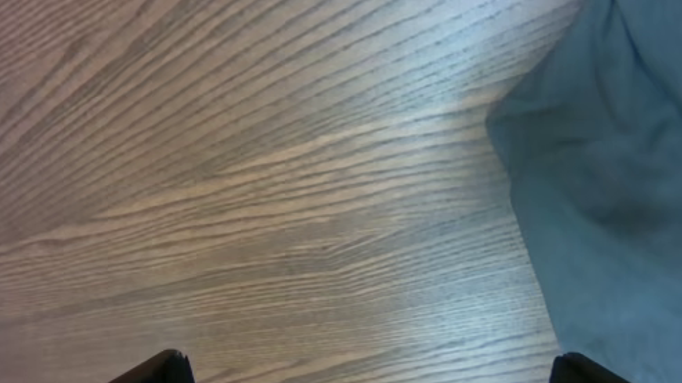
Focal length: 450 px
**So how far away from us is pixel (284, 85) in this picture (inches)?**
11.3

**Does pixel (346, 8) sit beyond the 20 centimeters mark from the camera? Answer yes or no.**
Yes

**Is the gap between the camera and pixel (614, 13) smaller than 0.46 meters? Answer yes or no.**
Yes

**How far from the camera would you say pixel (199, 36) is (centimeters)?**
29.5

